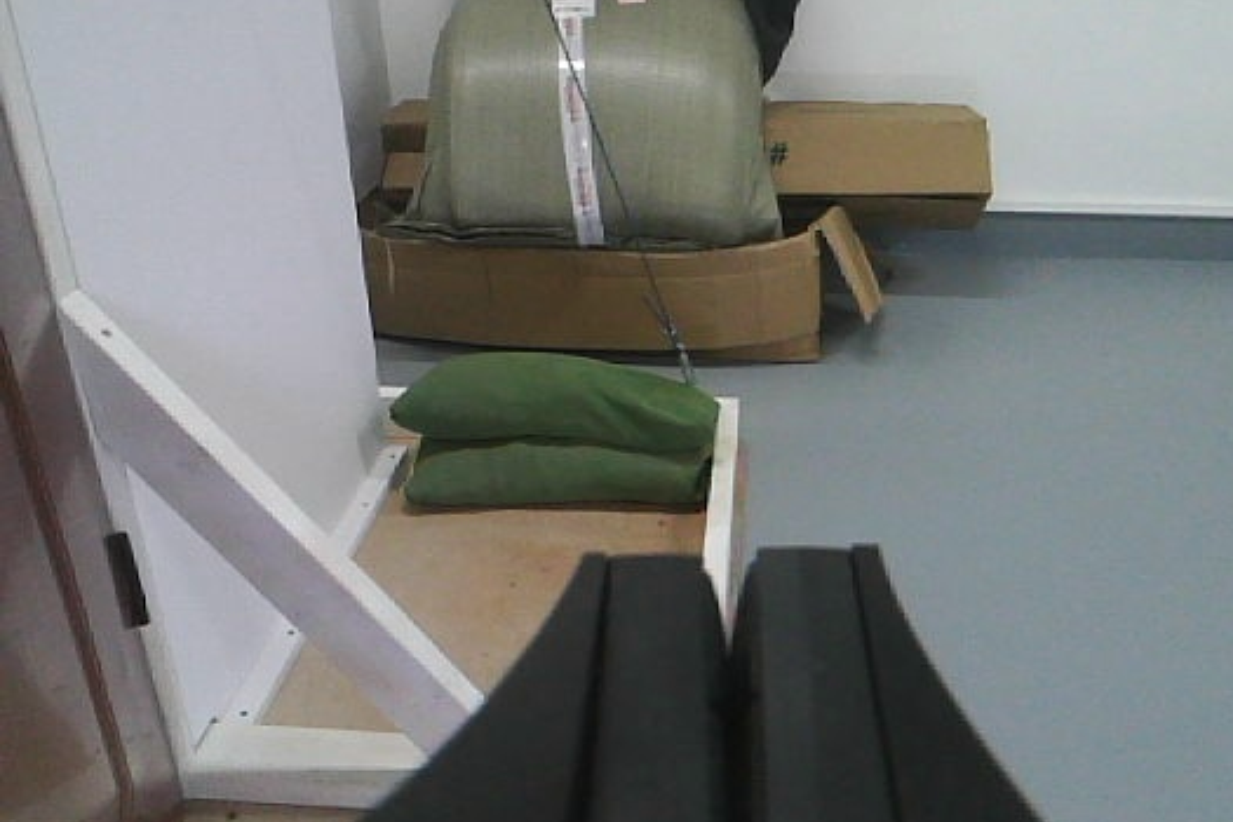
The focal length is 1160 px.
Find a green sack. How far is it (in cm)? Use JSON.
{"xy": [487, 398], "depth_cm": 167.5}
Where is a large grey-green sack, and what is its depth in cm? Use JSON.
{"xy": [670, 59], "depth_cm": 199.5}
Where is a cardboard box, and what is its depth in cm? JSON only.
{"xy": [895, 163], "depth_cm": 226.9}
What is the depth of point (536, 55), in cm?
198.7
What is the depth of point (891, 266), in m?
2.580
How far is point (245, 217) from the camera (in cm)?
130.8
